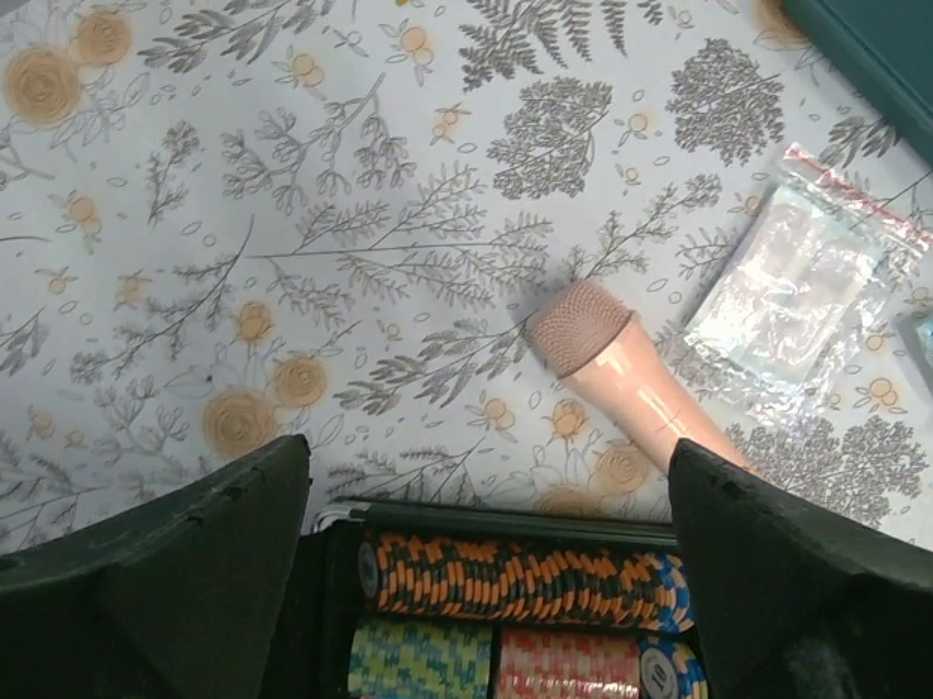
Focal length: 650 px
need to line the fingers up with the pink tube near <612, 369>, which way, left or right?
From what I can see, right.
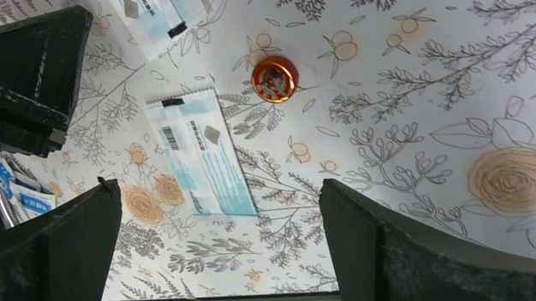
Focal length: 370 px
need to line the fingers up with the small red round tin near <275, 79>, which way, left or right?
From what I can see, right.
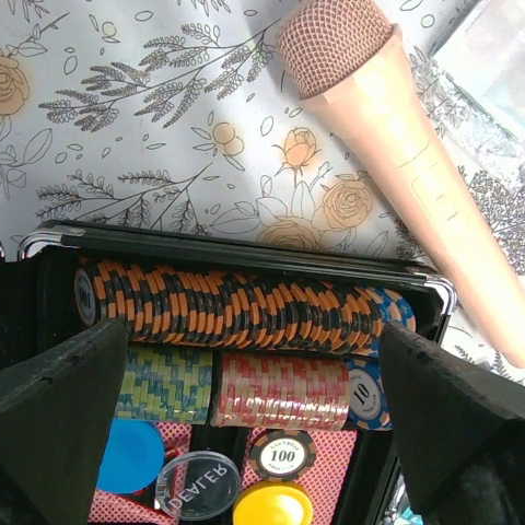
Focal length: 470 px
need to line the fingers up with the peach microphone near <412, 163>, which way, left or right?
From what I can see, right.
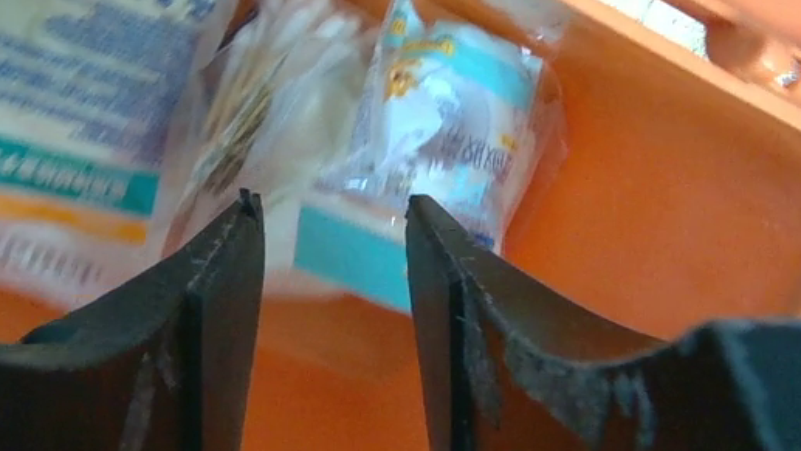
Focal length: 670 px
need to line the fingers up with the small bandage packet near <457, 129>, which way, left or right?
From what I can see, right.
